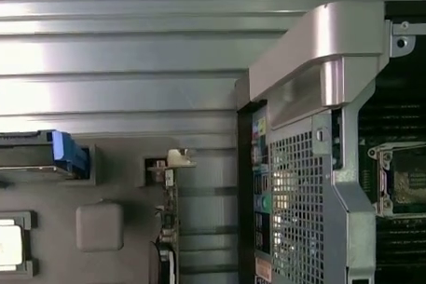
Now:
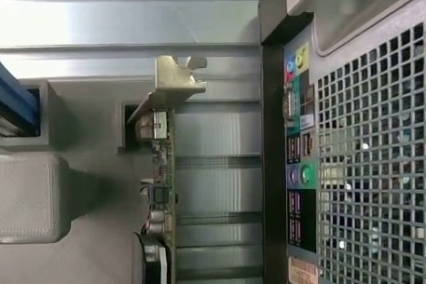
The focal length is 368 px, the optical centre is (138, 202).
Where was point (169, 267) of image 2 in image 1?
[175, 265]
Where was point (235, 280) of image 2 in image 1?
[220, 273]
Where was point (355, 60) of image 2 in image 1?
[290, 138]
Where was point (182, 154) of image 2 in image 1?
[182, 186]
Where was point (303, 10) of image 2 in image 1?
[260, 99]
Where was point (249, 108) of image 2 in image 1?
[229, 153]
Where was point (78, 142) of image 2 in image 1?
[111, 179]
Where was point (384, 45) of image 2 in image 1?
[298, 136]
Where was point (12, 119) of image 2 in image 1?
[77, 173]
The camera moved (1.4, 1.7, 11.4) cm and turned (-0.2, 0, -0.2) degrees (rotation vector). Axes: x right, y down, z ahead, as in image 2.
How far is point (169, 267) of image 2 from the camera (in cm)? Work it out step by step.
In image 1: (175, 265)
Lens distortion: small
Corrected for the turn = (175, 265) rotated by (0.2, 0, 0.2) degrees = (175, 264)
Shift in x = 175 - 169 = 6 px, too small to triangulate
Depth: about 18.1 cm
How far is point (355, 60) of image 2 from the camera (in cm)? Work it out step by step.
In image 1: (290, 138)
Lens distortion: small
Corrected for the turn = (290, 138) rotated by (0.2, 0, 0.2) degrees = (290, 137)
Shift in y = 137 - 60 = 77 px
Pixels from centre = 137 - 202 = -65 px
Depth = (focal length * move down - pixels from centre * move ahead) / shift = (368 * 1.7 - (-65) * 11.4) / 77 = (625.6 - (-741)) / 77 = 1366.6 / 77 = 17.7 cm
